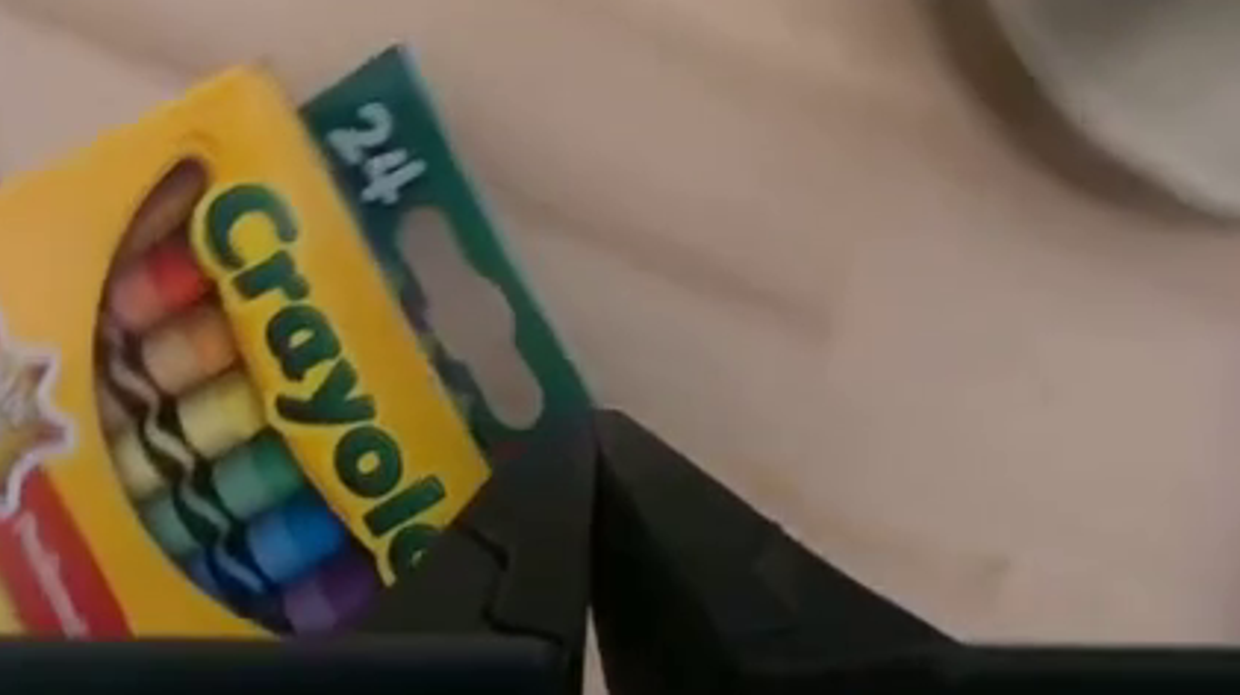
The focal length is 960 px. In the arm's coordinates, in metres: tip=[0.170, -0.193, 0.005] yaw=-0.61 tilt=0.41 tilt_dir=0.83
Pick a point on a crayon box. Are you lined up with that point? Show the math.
Crayon box: at (78, 440)
Where the gripper would land: (575, 428)
Gap right in the picture ≈ -0.064 m
Gap up in the picture ≈ 0.001 m
Picture right, in the arm's axes = (cos(yaw), sin(yaw)) = (cos(-0.61), sin(-0.61)) = (0.820, -0.573)
Picture up, in the arm's axes = (-sin(yaw), cos(yaw)) = (0.573, 0.820)
Move = gap right * picture right + gap up * picture up = -0.064 * (0.820, -0.573) + 0.001 * (0.573, 0.820) = (-0.052, 0.037) m
Goal = tip + move = (0.170, -0.193) + (-0.052, 0.037) = (0.118, -0.156) m
Distance to move = sqrt((-0.052)^2 + 0.037^2) = 0.064 m
Lined up (within 0.02 m)? 0.064 >= 0.02, so no
